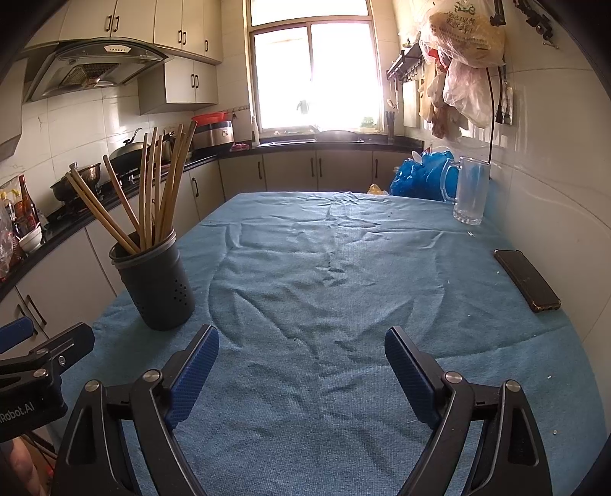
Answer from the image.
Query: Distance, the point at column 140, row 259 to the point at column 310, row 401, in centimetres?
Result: That's roughly 19.9 cm.
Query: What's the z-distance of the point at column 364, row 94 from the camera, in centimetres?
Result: Approximately 159.0 cm.
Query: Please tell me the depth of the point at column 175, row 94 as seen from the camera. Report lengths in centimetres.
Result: I'd say 119.7 cm.
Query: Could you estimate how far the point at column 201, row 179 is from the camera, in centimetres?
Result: It's roughly 139.3 cm from the lens.
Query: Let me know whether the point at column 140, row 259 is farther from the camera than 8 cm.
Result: yes
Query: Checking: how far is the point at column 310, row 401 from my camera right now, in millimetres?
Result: 167 mm from the camera.
